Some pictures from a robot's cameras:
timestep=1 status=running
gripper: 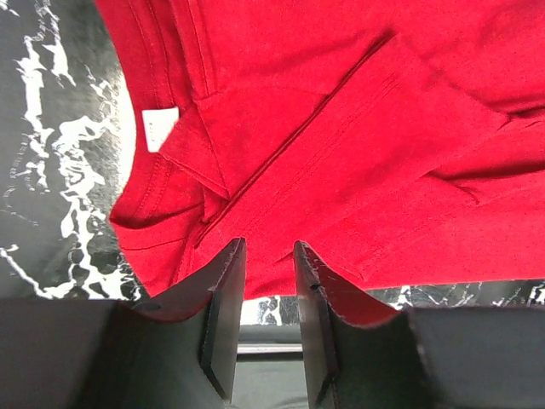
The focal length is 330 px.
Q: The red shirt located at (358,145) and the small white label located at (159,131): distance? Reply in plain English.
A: Straight line: 12.7 cm.
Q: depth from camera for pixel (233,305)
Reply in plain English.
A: Around 10.0 cm.
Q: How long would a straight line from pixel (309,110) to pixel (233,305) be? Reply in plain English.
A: Straight line: 14.9 cm.
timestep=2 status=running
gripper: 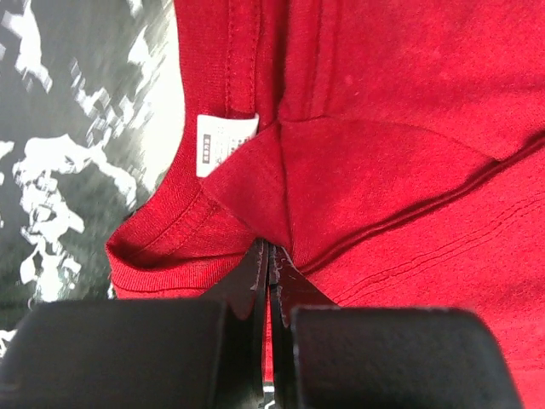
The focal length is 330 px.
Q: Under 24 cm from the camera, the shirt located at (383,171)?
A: yep
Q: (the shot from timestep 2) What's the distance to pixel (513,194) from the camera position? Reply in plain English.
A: Somewhere near 14.4 cm.
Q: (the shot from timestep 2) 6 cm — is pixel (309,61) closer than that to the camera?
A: nope
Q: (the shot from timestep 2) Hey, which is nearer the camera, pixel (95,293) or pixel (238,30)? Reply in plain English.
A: Going with pixel (238,30).
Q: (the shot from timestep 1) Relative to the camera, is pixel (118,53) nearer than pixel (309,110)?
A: yep
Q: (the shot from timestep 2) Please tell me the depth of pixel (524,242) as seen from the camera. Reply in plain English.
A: Maybe 15.4 cm.
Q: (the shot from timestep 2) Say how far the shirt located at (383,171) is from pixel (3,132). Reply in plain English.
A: That's roughly 15.1 cm.
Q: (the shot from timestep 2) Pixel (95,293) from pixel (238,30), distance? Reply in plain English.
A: It's about 14.1 cm.
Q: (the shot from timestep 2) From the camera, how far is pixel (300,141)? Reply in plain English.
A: 13.6 cm.
